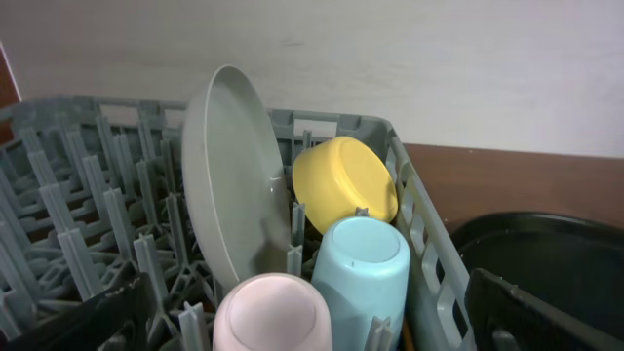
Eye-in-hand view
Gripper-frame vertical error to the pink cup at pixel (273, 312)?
Down 0.059 metres

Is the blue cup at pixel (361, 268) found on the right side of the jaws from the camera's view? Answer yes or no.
Yes

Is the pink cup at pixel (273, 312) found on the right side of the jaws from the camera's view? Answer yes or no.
No

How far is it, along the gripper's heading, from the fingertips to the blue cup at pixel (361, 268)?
0.074 metres

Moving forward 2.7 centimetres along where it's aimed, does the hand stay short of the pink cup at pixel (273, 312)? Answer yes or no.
Yes

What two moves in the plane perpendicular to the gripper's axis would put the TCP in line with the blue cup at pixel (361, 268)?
Right 0.030 metres / down 0.060 metres

